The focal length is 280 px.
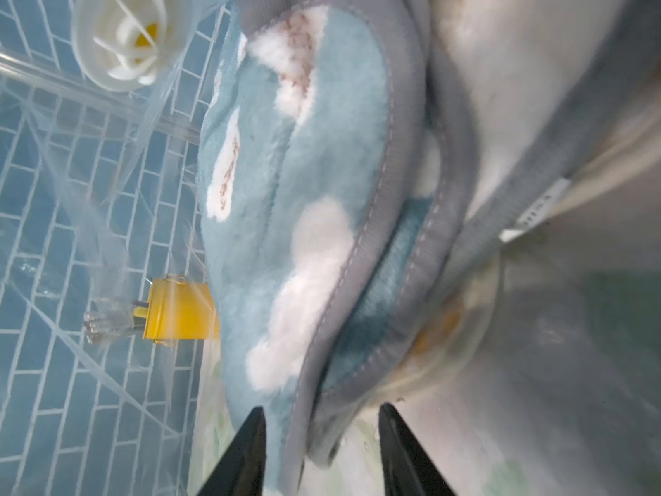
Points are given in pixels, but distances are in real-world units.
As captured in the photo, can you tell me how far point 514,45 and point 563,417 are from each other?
0.366ft

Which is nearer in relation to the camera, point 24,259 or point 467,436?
point 467,436

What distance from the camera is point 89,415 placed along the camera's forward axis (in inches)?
18.75

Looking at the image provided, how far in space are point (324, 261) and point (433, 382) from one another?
8.9cm

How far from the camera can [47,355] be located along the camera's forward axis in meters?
0.458

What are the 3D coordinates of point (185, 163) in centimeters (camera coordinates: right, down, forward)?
(-36.2, -19.5, 67.1)

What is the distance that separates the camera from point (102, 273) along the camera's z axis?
529mm

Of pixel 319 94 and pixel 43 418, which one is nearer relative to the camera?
pixel 319 94

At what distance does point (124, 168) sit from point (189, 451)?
0.586 metres

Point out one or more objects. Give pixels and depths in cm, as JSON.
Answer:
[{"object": "bear blanket", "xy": [301, 193], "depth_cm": 10.2}]

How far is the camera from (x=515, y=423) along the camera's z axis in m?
0.112

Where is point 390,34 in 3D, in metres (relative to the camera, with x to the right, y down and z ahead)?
(0.016, -0.054, 0.078)

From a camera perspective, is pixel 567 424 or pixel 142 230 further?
pixel 142 230

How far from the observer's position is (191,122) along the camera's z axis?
66.6 centimetres

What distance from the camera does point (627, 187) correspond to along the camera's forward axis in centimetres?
10.1

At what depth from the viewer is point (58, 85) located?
535 millimetres

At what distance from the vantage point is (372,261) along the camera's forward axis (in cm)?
9.4
